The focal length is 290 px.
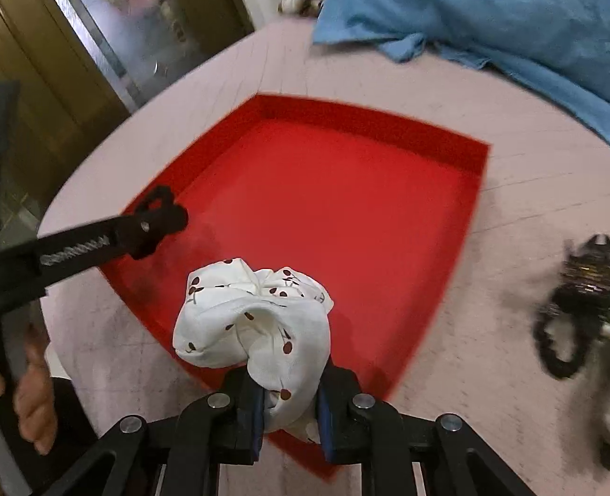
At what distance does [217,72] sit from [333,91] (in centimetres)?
29.7

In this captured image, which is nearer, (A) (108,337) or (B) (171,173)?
(A) (108,337)

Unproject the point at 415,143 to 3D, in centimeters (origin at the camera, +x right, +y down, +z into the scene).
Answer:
(9.2, -8.7, 21.6)

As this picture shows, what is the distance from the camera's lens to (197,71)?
52.8cm

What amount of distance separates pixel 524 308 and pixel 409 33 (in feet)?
1.459

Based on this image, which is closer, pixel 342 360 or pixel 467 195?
pixel 342 360

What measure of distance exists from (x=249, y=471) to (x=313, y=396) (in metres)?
0.084

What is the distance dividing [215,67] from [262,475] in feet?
2.174

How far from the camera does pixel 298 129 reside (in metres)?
0.271

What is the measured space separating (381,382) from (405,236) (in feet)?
0.305

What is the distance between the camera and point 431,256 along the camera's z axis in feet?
0.555

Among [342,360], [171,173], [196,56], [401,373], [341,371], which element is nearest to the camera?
[341,371]

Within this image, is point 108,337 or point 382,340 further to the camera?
point 108,337

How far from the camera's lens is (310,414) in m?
0.088

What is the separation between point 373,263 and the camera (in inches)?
6.89

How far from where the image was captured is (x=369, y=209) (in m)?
0.198

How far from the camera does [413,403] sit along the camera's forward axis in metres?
0.127

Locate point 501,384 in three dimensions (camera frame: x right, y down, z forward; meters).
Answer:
(0.111, 0.073, 0.120)

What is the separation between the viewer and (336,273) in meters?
0.176

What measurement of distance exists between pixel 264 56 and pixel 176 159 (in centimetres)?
37.0

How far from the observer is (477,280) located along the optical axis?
0.519 ft

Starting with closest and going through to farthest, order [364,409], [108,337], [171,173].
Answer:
1. [364,409]
2. [108,337]
3. [171,173]

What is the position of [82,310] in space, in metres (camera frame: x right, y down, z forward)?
(-0.211, 0.056, 0.210)
